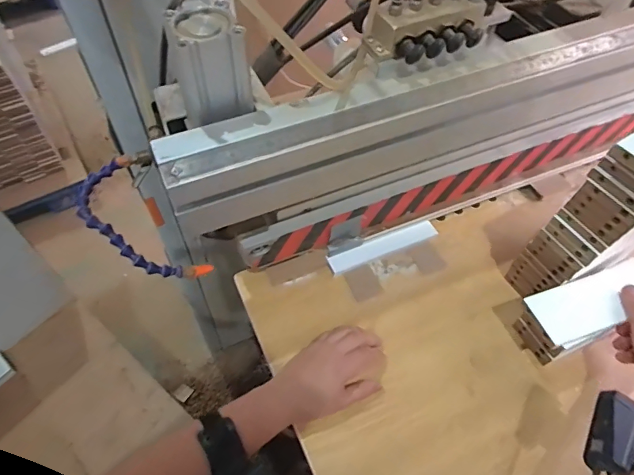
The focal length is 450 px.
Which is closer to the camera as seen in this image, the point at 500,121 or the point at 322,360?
the point at 322,360

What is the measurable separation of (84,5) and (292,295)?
1.461 feet

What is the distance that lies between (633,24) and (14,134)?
1.814m

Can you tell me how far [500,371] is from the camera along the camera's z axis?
1.791 feet

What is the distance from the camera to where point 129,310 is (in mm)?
1674

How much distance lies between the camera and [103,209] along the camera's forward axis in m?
1.808

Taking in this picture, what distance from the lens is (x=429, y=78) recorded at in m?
0.487

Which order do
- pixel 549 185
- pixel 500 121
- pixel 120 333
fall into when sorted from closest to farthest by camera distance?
1. pixel 500 121
2. pixel 549 185
3. pixel 120 333

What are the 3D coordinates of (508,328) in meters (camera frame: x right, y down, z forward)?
(0.247, 0.118, 0.588)

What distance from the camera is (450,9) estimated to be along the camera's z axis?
18.35 inches

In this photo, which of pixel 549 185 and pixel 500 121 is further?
pixel 549 185

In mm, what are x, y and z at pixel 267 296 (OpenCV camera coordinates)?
(-67, 79, 597)

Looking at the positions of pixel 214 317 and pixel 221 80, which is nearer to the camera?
pixel 221 80

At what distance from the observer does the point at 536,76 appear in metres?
0.521

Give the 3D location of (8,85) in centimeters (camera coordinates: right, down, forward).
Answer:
(-102.0, -50.4, 144.1)

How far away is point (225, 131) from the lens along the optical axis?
1.411ft

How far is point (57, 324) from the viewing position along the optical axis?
92.9cm

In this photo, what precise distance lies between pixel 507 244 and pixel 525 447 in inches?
10.75

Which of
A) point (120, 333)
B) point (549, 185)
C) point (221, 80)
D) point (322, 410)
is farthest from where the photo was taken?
point (120, 333)

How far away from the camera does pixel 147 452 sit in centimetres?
44.9

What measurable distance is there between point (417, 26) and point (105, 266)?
5.167ft

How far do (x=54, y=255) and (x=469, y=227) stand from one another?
161.0cm

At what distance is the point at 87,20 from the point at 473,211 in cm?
59.3
